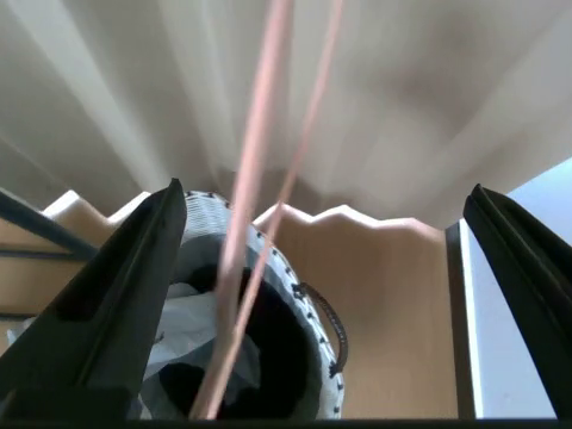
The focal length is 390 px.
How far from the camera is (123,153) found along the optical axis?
892 mm

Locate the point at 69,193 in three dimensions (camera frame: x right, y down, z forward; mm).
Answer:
(-603, -59, 1096)

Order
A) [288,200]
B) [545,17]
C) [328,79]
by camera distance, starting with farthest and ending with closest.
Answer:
[288,200] → [328,79] → [545,17]

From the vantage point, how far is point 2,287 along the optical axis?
3.374ft

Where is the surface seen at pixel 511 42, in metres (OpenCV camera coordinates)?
(0.277, -0.211, 0.454)

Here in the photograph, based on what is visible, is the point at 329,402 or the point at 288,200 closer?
the point at 329,402

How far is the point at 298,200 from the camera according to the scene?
3.298ft

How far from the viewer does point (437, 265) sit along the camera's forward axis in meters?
1.128

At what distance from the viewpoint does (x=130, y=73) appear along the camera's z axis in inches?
20.39

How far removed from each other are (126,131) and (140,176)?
35.8cm

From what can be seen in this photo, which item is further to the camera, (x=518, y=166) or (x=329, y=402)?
(x=518, y=166)

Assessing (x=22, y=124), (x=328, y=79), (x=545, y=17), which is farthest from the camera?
(x=22, y=124)

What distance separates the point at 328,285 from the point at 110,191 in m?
0.632

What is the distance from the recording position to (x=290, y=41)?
469mm

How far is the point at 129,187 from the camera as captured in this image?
1.035 meters

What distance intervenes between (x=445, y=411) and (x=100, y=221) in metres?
1.081

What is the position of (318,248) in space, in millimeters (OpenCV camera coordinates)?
(98, 97, 1110)

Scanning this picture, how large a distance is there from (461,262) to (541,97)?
59.9cm

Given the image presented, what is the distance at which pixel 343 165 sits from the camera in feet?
2.597

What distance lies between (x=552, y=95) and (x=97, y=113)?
2.573 ft

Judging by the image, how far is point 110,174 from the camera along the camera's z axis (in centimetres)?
93.6

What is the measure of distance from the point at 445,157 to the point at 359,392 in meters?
0.650

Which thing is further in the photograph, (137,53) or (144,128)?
(144,128)
